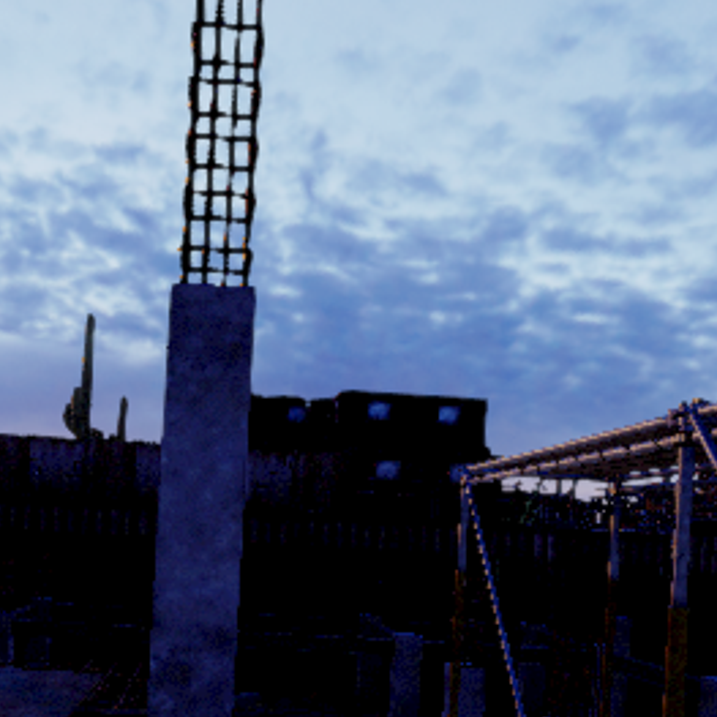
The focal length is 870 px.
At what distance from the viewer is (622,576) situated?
3598 cm

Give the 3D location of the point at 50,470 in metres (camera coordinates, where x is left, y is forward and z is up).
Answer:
(11.71, 31.58, -4.26)

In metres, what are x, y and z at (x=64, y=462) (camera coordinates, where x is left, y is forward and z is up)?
(11.21, 31.74, -3.97)

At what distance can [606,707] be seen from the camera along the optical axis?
842 centimetres

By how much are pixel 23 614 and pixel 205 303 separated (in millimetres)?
19043

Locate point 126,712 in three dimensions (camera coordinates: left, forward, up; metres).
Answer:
(2.98, 10.32, -4.56)

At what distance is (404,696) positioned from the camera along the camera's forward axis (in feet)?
66.9

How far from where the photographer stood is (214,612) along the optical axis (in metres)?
5.84

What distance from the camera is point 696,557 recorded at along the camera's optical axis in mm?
22700

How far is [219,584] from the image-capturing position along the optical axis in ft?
19.3

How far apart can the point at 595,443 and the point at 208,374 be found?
2626 millimetres

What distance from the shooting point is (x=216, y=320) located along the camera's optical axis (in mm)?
6259

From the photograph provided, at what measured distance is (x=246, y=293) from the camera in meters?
6.33

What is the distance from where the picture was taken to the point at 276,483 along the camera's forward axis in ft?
108
